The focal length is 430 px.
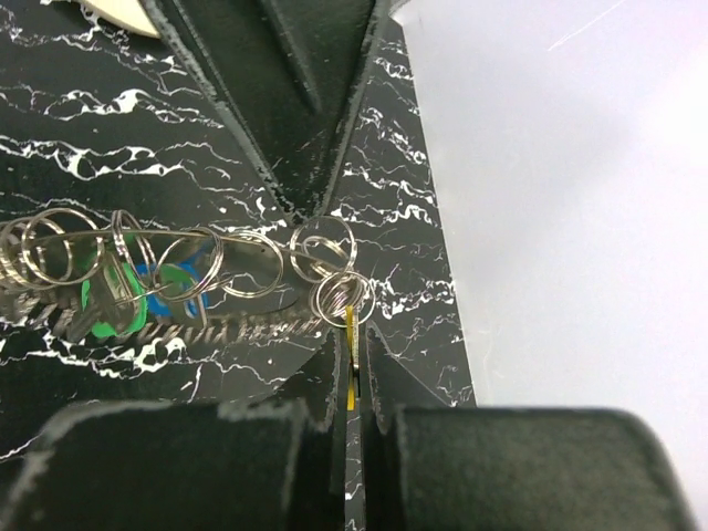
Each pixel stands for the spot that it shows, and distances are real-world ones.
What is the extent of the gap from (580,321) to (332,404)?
2.112 ft

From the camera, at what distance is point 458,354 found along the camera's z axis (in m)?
0.72

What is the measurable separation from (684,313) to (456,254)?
332 mm

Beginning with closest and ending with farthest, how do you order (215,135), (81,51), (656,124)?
(81,51) → (215,135) → (656,124)

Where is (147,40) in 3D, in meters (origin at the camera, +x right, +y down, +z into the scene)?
(-0.196, -0.214, 0.398)

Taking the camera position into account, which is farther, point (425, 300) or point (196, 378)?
point (425, 300)

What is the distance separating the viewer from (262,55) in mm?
107

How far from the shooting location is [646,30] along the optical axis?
0.57 metres

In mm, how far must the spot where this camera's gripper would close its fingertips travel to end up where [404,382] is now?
61

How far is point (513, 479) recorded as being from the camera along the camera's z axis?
0.03m

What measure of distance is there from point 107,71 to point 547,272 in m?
0.61

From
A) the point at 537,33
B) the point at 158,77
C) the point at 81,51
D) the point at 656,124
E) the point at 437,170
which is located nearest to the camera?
the point at 81,51

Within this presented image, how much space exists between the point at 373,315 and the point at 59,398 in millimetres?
356

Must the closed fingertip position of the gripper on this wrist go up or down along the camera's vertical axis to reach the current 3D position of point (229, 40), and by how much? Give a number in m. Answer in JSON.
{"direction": "up", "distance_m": 0.075}

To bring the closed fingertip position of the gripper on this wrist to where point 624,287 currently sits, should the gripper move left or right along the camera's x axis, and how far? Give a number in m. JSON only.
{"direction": "right", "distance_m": 0.369}

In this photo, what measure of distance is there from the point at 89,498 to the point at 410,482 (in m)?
0.02

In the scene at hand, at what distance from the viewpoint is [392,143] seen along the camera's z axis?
27.45 inches

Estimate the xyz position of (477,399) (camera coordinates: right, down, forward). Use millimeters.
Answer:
(202, 220, 733)

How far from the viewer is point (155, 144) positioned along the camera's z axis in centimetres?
38.3

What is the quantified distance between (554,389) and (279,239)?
477 mm

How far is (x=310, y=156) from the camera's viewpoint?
0.12m

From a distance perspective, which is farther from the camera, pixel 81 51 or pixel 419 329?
pixel 419 329

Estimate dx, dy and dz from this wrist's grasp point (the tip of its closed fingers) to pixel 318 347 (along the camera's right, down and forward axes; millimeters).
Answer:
(-43, 67, 332)

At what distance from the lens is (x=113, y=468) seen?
3.1 cm

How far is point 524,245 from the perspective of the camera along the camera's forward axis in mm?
680

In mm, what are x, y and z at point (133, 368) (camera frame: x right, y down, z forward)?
(-173, 76, 330)

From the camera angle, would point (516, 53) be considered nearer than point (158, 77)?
No
